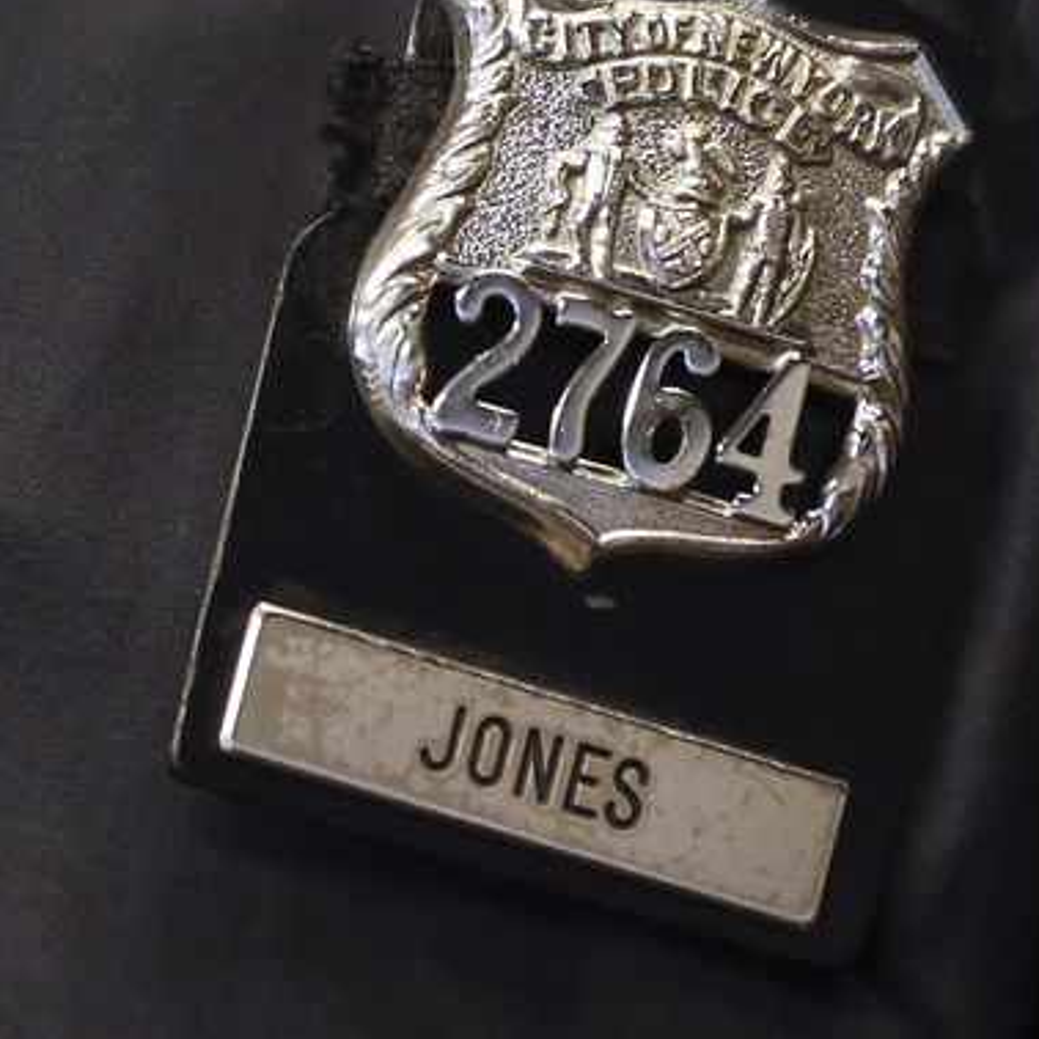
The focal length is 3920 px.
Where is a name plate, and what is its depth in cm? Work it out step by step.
Position in the image: (534, 768)
Edge pixels: (237, 674), (831, 861)
Size in the image = √((831 - 237)² + (861 - 674)²) = 623 px
Actual size ≈ 6.5 cm
Distance from the camera = focal length × actual size / size in the image = 3920 × 6.5 / 623 = 40.9 cm
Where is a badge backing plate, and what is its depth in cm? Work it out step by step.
Position in the image: (628, 614)
Edge pixels: (298, 243), (883, 861)
Size in the image = √((883 - 298)² + (861 - 243)²) = 851 px
Actual size ≈ 9.0 cm
Distance from the camera = focal length × actual size / size in the image = 3920 × 9.0 / 851 = 41.5 cm
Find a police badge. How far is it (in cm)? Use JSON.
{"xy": [619, 432], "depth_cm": 41.3}
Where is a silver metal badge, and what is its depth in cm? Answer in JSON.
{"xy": [652, 257], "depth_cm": 41.5}
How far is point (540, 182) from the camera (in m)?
0.417
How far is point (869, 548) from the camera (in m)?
0.416
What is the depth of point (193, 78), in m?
0.438
